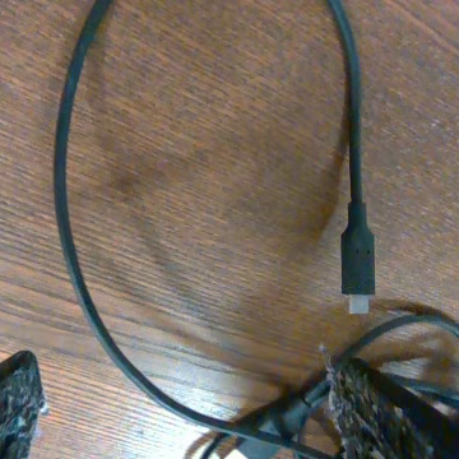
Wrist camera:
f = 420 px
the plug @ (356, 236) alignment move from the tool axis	2.4 inches right and 0.0 inches up
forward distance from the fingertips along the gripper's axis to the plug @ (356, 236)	2.8 inches
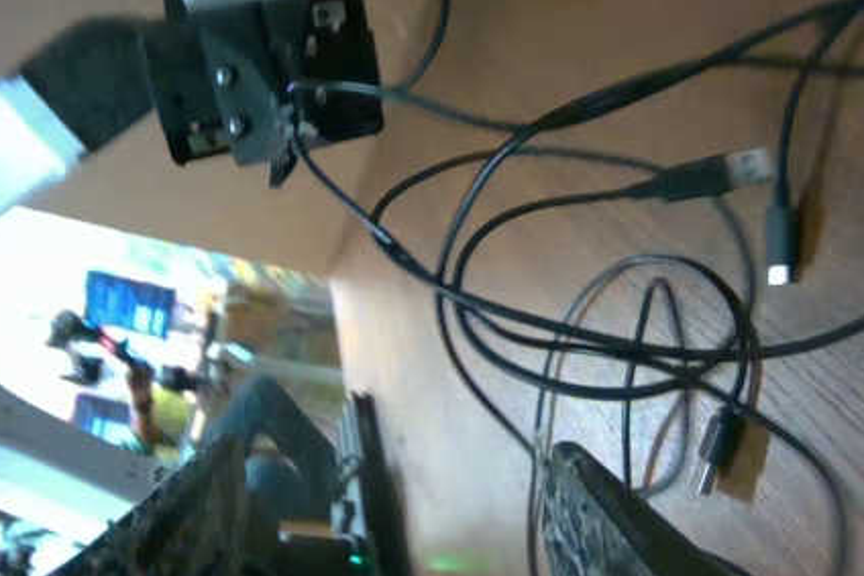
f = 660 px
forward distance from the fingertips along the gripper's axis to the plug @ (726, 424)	5.3 inches
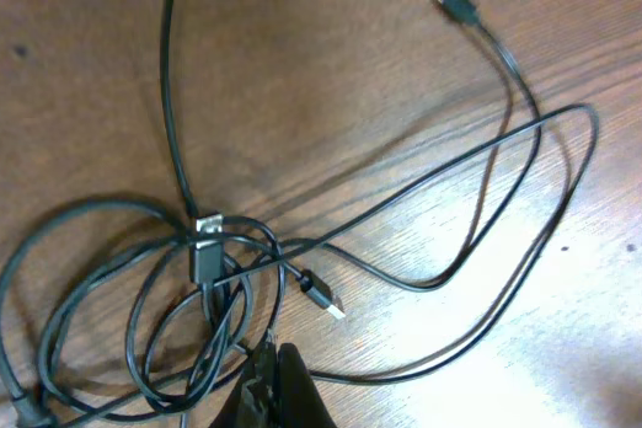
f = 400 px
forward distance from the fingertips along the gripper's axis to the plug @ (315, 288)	3.6 inches
